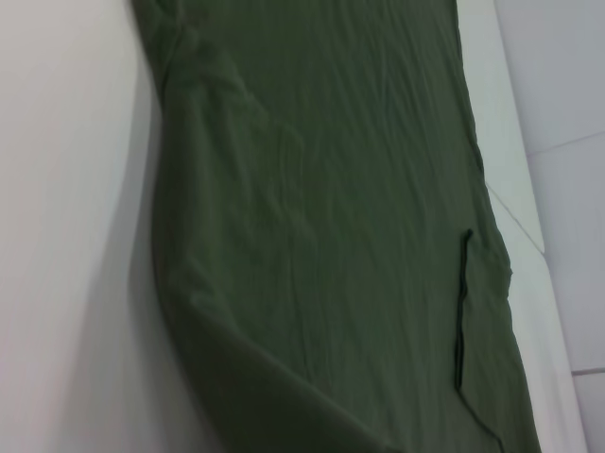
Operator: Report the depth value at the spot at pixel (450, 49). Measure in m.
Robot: Depth: 0.689 m.
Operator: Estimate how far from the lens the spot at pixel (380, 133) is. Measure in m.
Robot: Roughly 0.434 m from the viewpoint.
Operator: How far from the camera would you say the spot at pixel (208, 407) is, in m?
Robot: Its depth is about 0.210 m.
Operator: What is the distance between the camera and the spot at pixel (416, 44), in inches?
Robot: Maybe 22.6 in.
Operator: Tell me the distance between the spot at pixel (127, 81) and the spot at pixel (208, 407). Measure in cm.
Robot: Straight line: 12.5 cm.
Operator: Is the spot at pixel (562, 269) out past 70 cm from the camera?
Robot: Yep.
